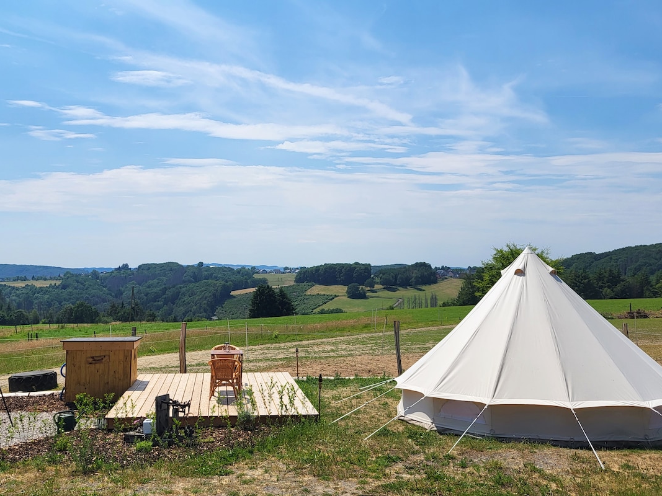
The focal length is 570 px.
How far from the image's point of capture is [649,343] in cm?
2335

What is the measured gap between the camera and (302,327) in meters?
34.3

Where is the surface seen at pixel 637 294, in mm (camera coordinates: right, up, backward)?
(35692, -5409, -65854)

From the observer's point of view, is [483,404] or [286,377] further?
[286,377]

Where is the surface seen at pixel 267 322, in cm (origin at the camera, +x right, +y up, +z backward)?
(-513, -602, -4544)

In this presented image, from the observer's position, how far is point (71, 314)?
218 ft

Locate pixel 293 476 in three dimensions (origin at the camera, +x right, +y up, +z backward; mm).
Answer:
(-418, -2568, -6347)

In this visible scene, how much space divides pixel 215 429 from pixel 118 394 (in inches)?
123

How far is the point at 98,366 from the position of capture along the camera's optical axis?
10.4m

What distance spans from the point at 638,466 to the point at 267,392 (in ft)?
19.6

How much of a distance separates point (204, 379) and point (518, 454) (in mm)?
6780

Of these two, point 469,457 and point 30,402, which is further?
point 30,402

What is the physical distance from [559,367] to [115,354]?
7706 millimetres

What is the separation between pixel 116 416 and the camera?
815 centimetres

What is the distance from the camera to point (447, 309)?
5112cm

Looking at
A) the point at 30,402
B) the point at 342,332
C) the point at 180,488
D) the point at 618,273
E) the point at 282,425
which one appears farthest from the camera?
the point at 618,273

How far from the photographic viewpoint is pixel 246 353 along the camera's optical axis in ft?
71.5

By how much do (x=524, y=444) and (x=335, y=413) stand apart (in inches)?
130

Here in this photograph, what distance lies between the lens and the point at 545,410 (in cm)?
788

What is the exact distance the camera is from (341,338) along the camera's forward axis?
28170 millimetres

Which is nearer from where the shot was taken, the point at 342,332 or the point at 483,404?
the point at 483,404

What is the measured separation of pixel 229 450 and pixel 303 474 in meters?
1.28

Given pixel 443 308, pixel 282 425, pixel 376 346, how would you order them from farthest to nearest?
pixel 443 308
pixel 376 346
pixel 282 425
